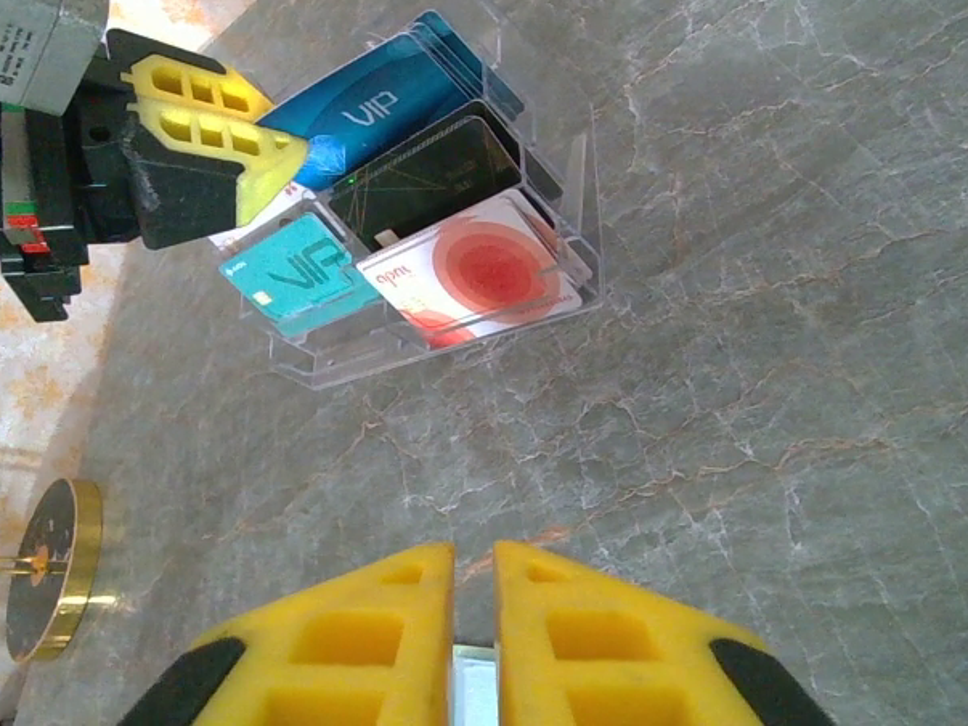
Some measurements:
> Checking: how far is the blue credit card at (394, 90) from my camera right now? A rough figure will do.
~23 centimetres.
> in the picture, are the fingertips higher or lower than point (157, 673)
Higher.
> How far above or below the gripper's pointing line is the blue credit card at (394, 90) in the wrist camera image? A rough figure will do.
Up 5 centimetres.
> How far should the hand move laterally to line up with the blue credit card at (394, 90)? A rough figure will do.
Left 3 centimetres.
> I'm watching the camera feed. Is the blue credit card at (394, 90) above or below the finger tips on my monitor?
Above.
